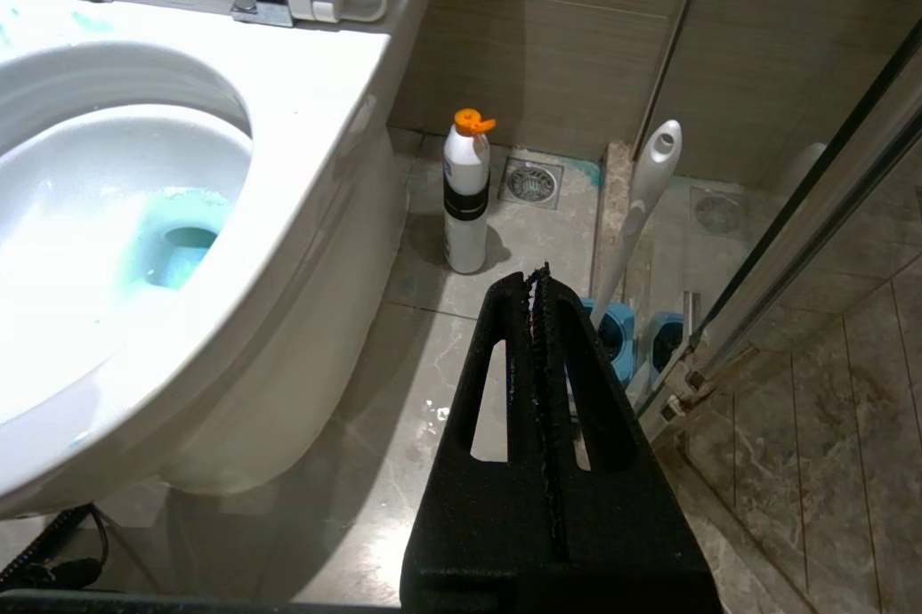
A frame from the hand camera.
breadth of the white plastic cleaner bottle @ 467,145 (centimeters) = 5.7
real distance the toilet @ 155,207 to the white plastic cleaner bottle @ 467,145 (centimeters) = 34.8
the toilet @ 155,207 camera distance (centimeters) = 60.1
